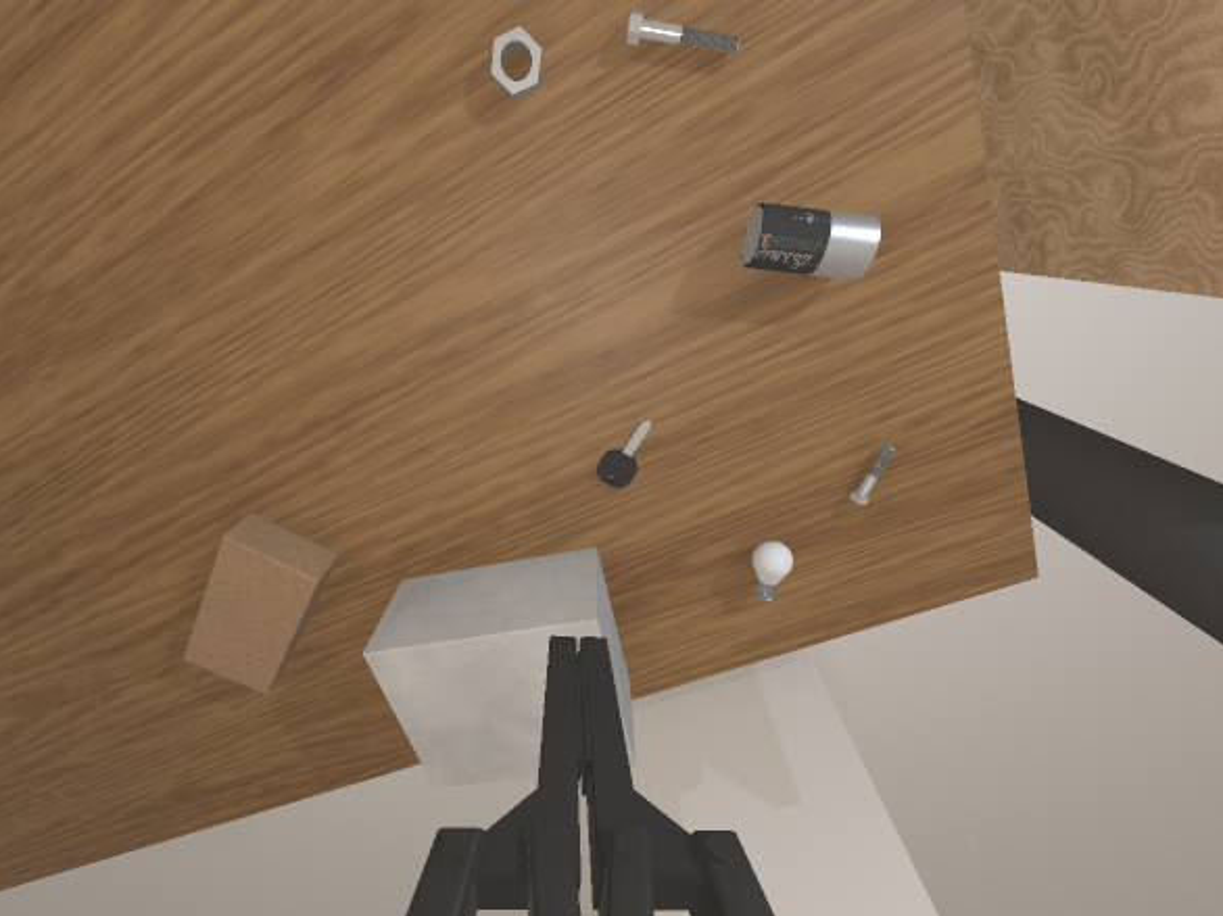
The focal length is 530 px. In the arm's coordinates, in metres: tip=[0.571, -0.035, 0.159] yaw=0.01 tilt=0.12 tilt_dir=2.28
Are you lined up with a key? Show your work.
Key: pixel (622, 460)
Going straight down, the gripper lands at: (587, 415)
Error right in the picture ~ 0.023 m
Error up in the picture ~ -0.023 m
Picture right, in the arm's axes = (cos(yaw), sin(yaw)) = (cos(0.01), sin(0.01)) = (1.000, 0.010)
Picture up, in the arm's axes = (-sin(yaw), cos(yaw)) = (-0.010, 1.000)
Move = error right * picture right + error up * picture up = 0.023 * (1.000, 0.010) + (-0.023) * (-0.010, 1.000) = (0.023, -0.023) m
New position = tip + move = (0.571, -0.035) + (0.023, -0.023) = (0.594, -0.058) m
Distance to move = sqrt(0.023**2 + (-0.023)**2) = 0.033 m
Lined up (within 0.02 m)? 0.033 >= 0.02, so no
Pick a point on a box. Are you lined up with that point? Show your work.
Box: pixel (489, 660)
Going straight down, the gripper lands at: (587, 415)
Error right in the picture ~ -0.043 m
Error up in the picture ~ -0.118 m
Picture right, in the arm's axes = (cos(yaw), sin(yaw)) = (cos(0.01), sin(0.01)) = (1.000, 0.010)
Picture up, in the arm's axes = (-sin(yaw), cos(yaw)) = (-0.010, 1.000)
Move = error right * picture right + error up * picture up = -0.043 * (1.000, 0.010) + (-0.118) * (-0.010, 1.000) = (-0.042, -0.118) m
New position = tip + move = (0.571, -0.035) + (-0.042, -0.118) = (0.529, -0.153) m
Distance to move = sqrt((-0.042)**2 + (-0.118)**2) = 0.125 m
Lined up (within 0.02 m)? 0.125 >= 0.02, so no
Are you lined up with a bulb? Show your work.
Bulb: pixel (771, 568)
Going straight down, the gripper lands at: (587, 415)
Error right in the picture ~ 0.112 m
Error up in the picture ~ -0.077 m
Picture right, in the arm's axes = (cos(yaw), sin(yaw)) = (cos(0.01), sin(0.01)) = (1.000, 0.010)
Picture up, in the arm's axes = (-sin(yaw), cos(yaw)) = (-0.010, 1.000)
Move = error right * picture right + error up * picture up = 0.112 * (1.000, 0.010) + (-0.077) * (-0.010, 1.000) = (0.113, -0.076) m
New position = tip + move = (0.571, -0.035) + (0.113, -0.076) = (0.684, -0.111) m
Distance to move = sqrt(0.113**2 + (-0.076)**2) = 0.136 m
Lined up (within 0.02 m)? 0.136 >= 0.02, so no
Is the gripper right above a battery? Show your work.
Battery: pixel (810, 240)
Going straight down, the gripper lands at: (587, 415)
Error right in the picture ~ 0.089 m
Error up in the picture ~ 0.092 m
Picture right, in the arm's axes = (cos(yaw), sin(yaw)) = (cos(0.01), sin(0.01)) = (1.000, 0.010)
Picture up, in the arm's axes = (-sin(yaw), cos(yaw)) = (-0.010, 1.000)
Move = error right * picture right + error up * picture up = 0.089 * (1.000, 0.010) + 0.092 * (-0.010, 1.000) = (0.088, 0.093) m
New position = tip + move = (0.571, -0.035) + (0.088, 0.093) = (0.659, 0.058) m
Distance to move = sqrt(0.088**2 + 0.093**2) = 0.128 m
Lined up (within 0.02 m)? 0.128 >= 0.02, so no
